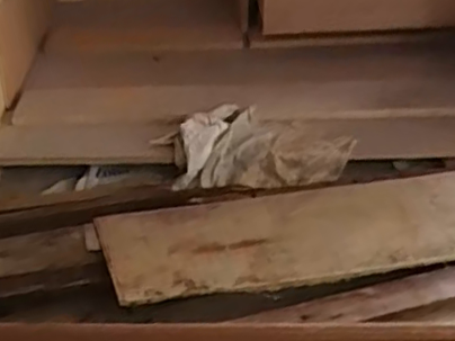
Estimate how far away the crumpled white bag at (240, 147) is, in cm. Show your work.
Edges: (150, 144), (355, 138)
Real size ~ 34.2 cm
Apparent size = sqrt((355 - 150)**2 + (144 - 138)**2) = 205 px
Focal length ~ 680 px
Distance = focal length * real size / apparent size = 680 * 34.2 / 205 = 113.4 cm
